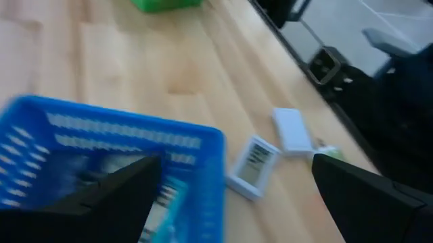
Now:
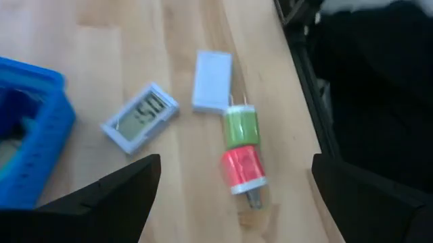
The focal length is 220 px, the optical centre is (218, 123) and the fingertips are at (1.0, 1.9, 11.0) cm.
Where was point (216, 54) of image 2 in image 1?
[288, 109]
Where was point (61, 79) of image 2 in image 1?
[221, 134]
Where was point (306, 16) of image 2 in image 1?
[336, 78]
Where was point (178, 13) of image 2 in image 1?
[241, 80]
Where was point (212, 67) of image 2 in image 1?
[291, 120]
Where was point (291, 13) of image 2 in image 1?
[327, 77]
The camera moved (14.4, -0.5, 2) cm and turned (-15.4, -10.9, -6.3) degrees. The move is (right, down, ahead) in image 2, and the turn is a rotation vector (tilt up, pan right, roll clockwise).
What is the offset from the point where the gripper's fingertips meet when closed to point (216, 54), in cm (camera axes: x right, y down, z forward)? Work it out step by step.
In image 1: (288, 109)
Lens distortion: small
Without the rotation = (288, 109) rotated by (15.4, 10.9, 6.3) degrees = (348, 55)
Disparity in x = 348 - 216 = 132 px
Pixels from centre = 348 - 218 = 130 px
Depth = (focal length * move right - pixels from centre * move ahead) / disparity = (220 * 14.4 - 130 * 2) / 132 = (3168 - 260) / 132 = 2908 / 132 = 22.0 cm
Right of the camera = (x - centre x) * depth / focal length = (216 - 218) * 22.0 / 220 = -0.2 cm
Down from the camera = (y - centre y) * depth / focal length = (54 - 123) * 22.0 / 220 = -6.9 cm
Offset = (right, down, depth) - fingertips = (-0.2, -6.9, 22.0) - (1.0, 1.9, 11.0) = (-1.2, -8.8, 11.0) cm
If I closed now, would that point be between the fingertips? no
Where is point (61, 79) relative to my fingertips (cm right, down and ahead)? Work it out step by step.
In image 1: (221, 134)
Lens distortion: small
Without the rotation = (221, 134) rotated by (15.4, 10.9, 6.3) degrees = (266, 76)
Disparity in x = 266 - 61 = 205 px
Pixels from centre = 266 - 218 = 48 px
Depth = (focal length * move right - pixels from centre * move ahead) / disparity = (220 * 14.4 - 48 * 2) / 205 = (3168 - 96) / 205 = 3072 / 205 = 15.0 cm
Right of the camera: about -10.9 cm
Down from the camera: about -3.1 cm
Offset = (right, down, depth) - fingertips = (-10.9, -3.1, 15.0) - (1.0, 1.9, 11.0) = (-11.9, -5.0, 4.0) cm
If I closed now, would that point be between the fingertips? no
